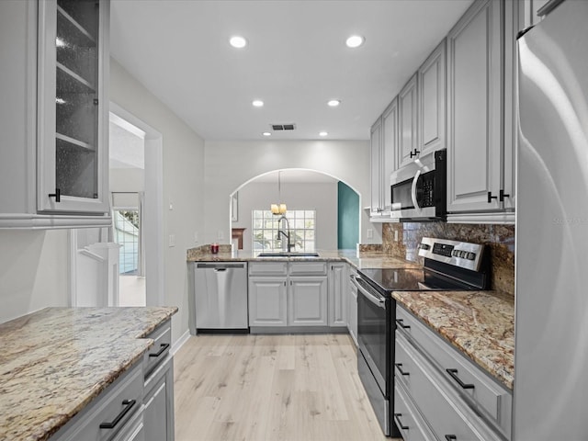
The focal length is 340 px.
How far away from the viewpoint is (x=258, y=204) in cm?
939

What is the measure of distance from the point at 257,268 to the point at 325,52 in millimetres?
2436

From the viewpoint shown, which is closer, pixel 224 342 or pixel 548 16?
pixel 548 16

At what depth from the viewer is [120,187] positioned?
6590 mm

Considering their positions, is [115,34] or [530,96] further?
[115,34]

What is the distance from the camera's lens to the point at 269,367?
3.02 metres

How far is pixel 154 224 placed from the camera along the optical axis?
305cm

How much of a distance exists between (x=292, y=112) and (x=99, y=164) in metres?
2.17

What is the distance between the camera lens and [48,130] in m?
1.20

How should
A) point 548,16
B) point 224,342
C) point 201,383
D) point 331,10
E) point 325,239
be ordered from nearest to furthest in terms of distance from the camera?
point 548,16
point 331,10
point 201,383
point 224,342
point 325,239

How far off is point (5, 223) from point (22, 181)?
0.15 metres

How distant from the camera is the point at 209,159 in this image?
14.6 ft

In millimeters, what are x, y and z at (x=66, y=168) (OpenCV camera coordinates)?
(-882, -201, 1318)

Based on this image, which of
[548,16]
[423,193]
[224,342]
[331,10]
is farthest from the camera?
[224,342]

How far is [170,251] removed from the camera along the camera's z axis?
10.7ft

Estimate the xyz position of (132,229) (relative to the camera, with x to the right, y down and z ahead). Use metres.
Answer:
(-3.43, 0.19, 7.22)

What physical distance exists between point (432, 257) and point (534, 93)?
200 centimetres

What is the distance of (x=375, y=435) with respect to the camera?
6.78 feet

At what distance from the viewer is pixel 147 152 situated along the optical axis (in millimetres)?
3049

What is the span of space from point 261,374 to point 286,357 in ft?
1.36

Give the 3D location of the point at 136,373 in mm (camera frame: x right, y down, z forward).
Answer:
(-548, 532, 1181)

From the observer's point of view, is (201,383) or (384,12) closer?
(384,12)

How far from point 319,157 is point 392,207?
1.84 metres
